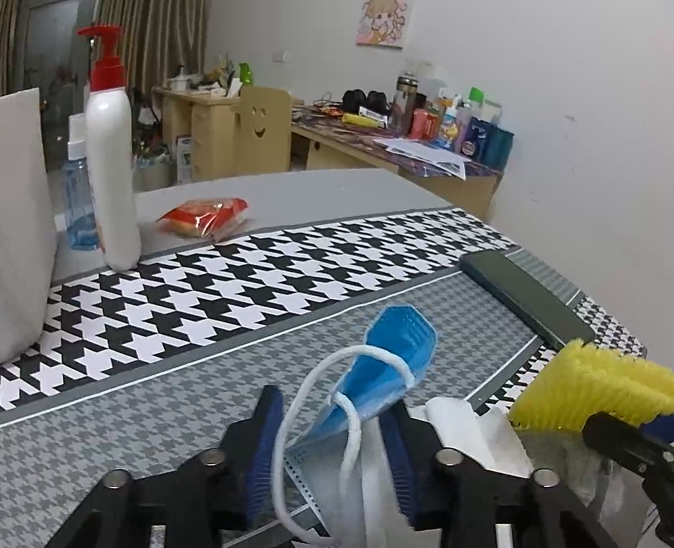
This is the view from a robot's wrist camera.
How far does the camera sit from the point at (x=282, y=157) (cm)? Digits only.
99.6

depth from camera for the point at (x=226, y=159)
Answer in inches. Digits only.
64.5

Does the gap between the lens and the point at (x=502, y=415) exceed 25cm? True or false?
false

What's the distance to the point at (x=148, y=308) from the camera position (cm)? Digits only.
20.7

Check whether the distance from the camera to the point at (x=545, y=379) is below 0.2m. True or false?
true

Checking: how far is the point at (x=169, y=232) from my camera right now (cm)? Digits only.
29.1

